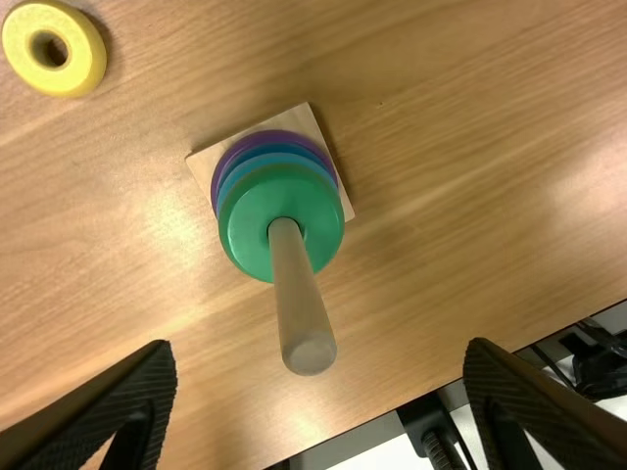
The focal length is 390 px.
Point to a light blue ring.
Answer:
(275, 160)

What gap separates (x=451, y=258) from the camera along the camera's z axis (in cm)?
31.2

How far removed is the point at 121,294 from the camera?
278 millimetres

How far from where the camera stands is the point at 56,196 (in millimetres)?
247

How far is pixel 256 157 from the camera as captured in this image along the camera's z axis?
193mm

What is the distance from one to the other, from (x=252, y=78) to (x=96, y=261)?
6.52 inches

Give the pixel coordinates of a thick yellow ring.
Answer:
[86,54]

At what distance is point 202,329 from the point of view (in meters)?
0.299

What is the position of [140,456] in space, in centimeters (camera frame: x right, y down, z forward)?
(-3.6, 4.6, 7.7)

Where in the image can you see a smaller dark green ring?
(247, 230)

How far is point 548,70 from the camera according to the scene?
26.9 cm

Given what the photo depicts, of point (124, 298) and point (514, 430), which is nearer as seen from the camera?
point (514, 430)

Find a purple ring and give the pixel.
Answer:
(275, 137)

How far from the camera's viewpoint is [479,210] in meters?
0.300

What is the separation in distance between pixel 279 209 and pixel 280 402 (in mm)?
234

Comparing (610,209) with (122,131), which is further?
(610,209)

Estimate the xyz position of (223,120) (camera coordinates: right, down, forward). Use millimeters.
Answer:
(-60, -72, 247)

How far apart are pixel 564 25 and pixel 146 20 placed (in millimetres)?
272

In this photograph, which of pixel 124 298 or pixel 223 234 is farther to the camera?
pixel 124 298

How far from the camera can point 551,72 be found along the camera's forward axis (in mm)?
270

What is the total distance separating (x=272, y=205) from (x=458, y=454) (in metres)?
0.322
